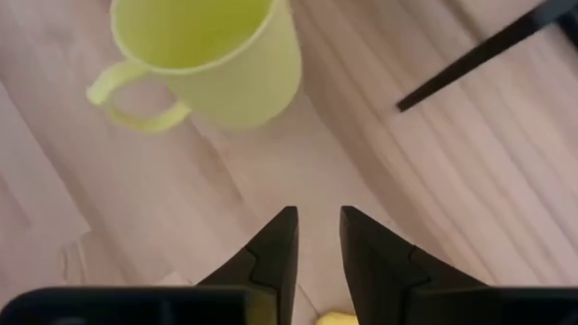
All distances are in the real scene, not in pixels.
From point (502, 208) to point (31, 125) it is 498 mm.
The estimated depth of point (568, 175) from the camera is 346 mm.
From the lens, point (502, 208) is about 342 mm away.
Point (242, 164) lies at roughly 329 mm from the camera.
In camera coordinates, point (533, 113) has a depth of 346 mm.
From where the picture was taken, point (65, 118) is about 328 mm away.
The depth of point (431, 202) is 335 mm.
